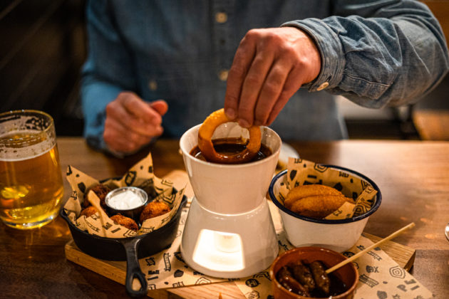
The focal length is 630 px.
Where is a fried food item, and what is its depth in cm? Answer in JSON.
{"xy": [314, 200], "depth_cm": 65.6}
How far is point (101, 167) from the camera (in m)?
0.865
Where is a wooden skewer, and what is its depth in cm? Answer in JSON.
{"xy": [370, 248], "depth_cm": 62.0}
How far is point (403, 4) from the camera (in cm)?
88.2
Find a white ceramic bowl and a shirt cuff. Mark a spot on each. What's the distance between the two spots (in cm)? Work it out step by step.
White ceramic bowl: at (322, 228), depth ≈ 63.8 cm
Shirt cuff: at (326, 52), depth ≈ 68.4 cm
Difference across the image ≈ 18.5 cm
Depth difference = 68.4 - 63.8 = 4.6 cm
Total distance = sqrt(difference across the image^2 + depth difference^2) = sqrt(18.5^2 + 4.6^2) = 19.1 cm
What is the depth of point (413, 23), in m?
0.837
